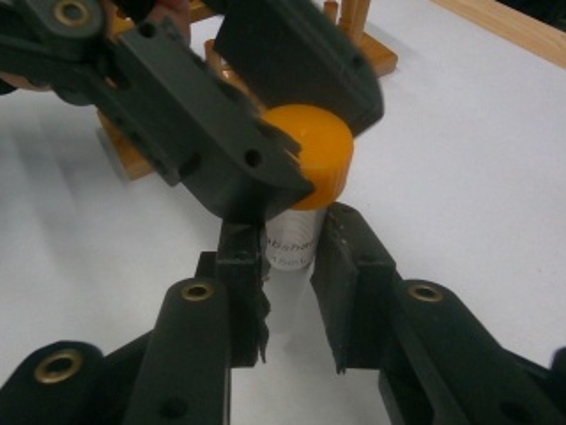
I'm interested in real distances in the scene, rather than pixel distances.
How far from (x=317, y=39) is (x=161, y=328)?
0.242ft

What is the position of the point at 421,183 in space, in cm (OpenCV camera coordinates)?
(9.3, -2.0, 26.8)

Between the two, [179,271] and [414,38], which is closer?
[179,271]

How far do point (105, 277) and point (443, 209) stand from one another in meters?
0.213

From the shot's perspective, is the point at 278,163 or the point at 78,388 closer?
the point at 78,388

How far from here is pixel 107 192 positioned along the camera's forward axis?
0.250 meters

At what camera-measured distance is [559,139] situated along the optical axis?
29.9 cm

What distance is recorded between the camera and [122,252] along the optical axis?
22.5cm

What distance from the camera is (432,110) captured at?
0.313 m

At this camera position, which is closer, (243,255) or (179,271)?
(243,255)

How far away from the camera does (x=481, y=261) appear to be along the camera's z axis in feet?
0.770

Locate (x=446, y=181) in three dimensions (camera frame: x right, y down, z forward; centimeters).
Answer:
(11.0, -2.1, 27.0)

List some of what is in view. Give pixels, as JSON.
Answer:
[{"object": "clear tube", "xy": [289, 254]}]

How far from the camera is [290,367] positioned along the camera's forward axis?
19.3cm

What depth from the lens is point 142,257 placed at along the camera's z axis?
0.733 feet

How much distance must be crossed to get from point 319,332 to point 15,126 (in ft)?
0.901

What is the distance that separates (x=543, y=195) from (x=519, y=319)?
97mm

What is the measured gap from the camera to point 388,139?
0.960ft
